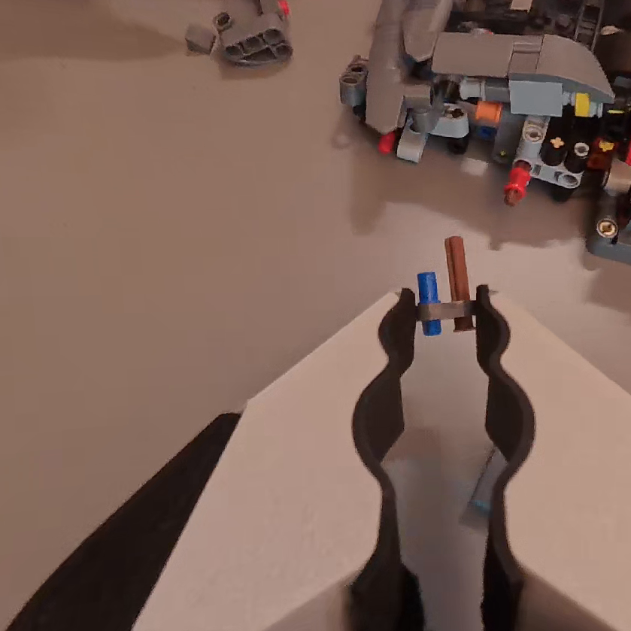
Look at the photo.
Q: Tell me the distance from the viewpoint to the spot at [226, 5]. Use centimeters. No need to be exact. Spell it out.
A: twenty-six centimetres
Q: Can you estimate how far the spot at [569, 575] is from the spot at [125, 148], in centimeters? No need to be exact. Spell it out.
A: twenty-one centimetres
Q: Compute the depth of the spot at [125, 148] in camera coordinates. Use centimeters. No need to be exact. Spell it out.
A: twenty-four centimetres
